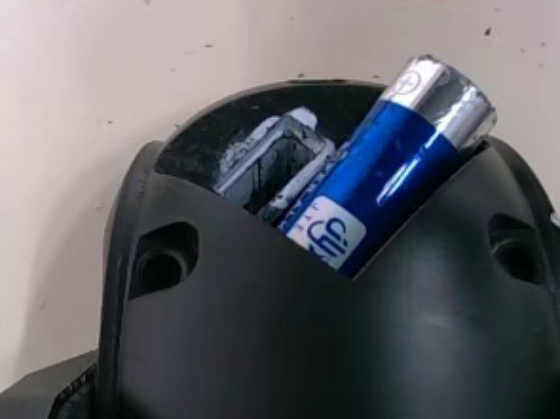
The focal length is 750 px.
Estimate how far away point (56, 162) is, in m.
0.116
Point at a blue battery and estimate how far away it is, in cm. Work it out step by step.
Location: (431, 120)
Opposite edges: (315, 255), (465, 78)
Size in the image = √((465 - 315)² + (255 - 78)²) = 232 px
Physical size ≈ 2.9 cm
Distance from the camera = focal length × physical size / size in the image = 750 × 2.9 / 232 = 9.4 cm
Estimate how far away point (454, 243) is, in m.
0.086
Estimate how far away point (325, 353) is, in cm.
8.0
